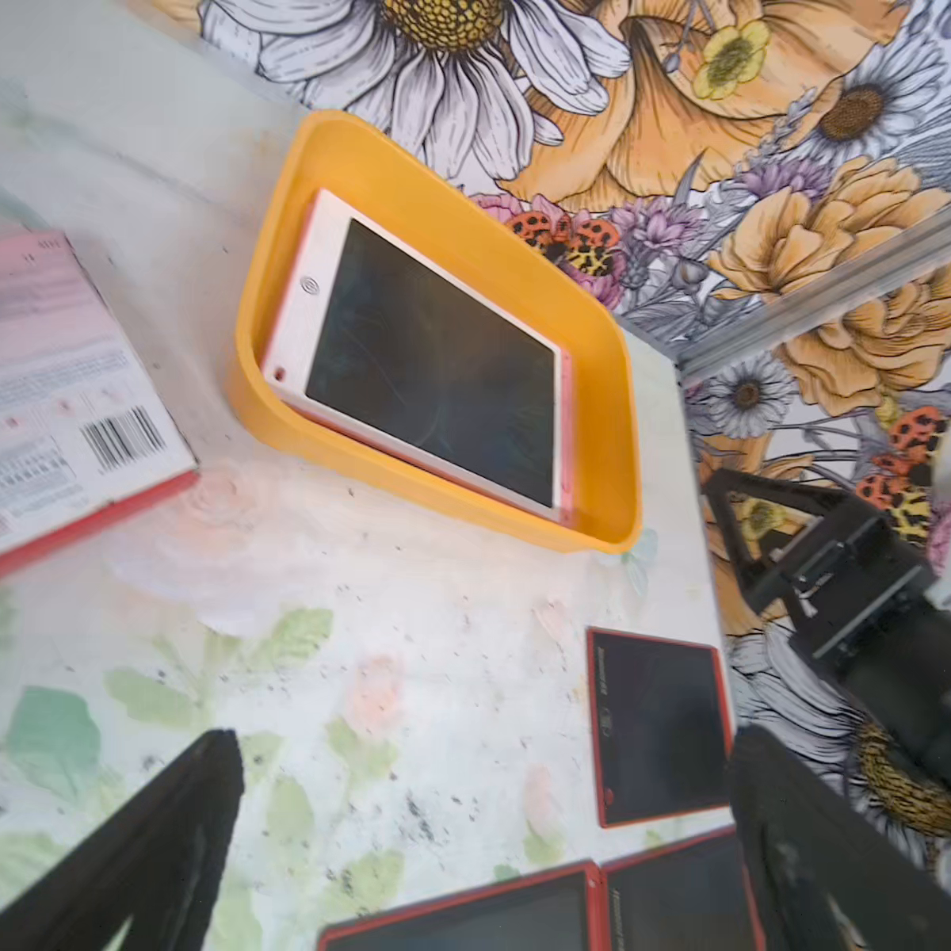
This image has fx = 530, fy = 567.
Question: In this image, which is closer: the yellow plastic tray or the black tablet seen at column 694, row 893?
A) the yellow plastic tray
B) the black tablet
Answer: A)

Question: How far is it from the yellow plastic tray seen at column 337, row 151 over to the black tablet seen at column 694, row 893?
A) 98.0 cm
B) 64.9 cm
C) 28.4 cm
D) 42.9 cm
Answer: B)

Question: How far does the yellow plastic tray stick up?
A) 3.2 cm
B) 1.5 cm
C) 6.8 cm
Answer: C)

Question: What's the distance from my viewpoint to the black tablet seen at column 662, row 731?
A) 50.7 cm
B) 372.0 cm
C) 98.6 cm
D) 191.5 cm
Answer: A)

